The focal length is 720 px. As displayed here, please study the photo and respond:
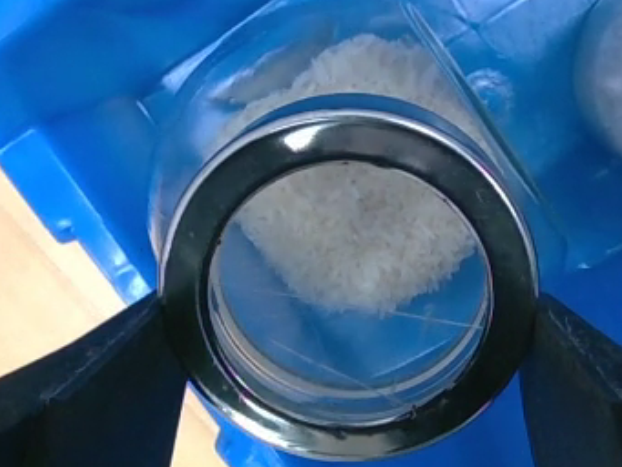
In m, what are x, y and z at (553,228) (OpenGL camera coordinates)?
(0.079, 0.002, -0.226)

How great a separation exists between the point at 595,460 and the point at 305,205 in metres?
0.066

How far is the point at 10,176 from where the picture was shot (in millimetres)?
189

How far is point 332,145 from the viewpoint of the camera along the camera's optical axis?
12.0 centimetres

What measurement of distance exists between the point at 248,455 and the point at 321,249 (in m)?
0.089

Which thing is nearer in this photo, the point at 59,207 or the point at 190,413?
the point at 59,207

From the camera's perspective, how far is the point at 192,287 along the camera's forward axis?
13.1 cm

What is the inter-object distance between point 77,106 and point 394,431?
0.126 metres

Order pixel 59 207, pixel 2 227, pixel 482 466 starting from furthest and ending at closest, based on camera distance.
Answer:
pixel 2 227 → pixel 59 207 → pixel 482 466

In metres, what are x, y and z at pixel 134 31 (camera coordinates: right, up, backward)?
(-0.040, 0.046, -0.167)

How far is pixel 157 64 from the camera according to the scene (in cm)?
21.4

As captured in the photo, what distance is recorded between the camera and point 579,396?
0.097 metres

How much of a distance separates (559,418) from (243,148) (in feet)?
0.220

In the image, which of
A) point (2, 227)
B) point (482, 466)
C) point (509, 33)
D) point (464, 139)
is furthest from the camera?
point (2, 227)

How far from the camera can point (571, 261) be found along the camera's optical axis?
0.747 ft

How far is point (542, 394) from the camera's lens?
12.0 centimetres

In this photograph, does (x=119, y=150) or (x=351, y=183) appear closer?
(x=351, y=183)

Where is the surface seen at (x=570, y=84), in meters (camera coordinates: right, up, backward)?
(0.080, 0.046, -0.213)

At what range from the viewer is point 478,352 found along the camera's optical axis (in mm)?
126

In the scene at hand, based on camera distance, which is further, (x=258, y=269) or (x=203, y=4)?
(x=203, y=4)

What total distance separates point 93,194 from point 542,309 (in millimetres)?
122

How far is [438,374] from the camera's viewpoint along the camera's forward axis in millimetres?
133

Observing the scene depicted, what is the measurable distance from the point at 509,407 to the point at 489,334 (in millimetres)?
63
